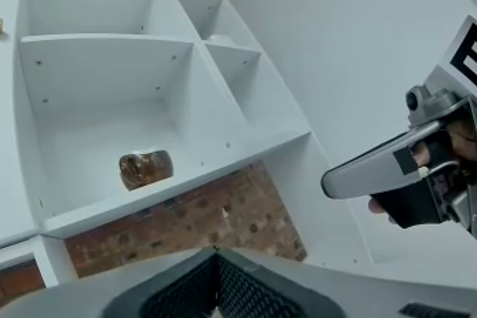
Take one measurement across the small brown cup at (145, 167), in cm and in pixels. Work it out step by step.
Real size ≈ 9.4 cm
Opposite edges: (120, 176), (169, 159)
Size in the image = √((169 − 120)² + (176 − 159)²) = 52 px
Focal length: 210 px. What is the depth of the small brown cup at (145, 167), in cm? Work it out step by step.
Distance from the camera = focal length × real size ÷ size in the image = 210 × 9.4 ÷ 52 = 38.0 cm
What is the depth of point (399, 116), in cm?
64.5
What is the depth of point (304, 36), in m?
0.849
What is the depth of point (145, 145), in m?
0.571
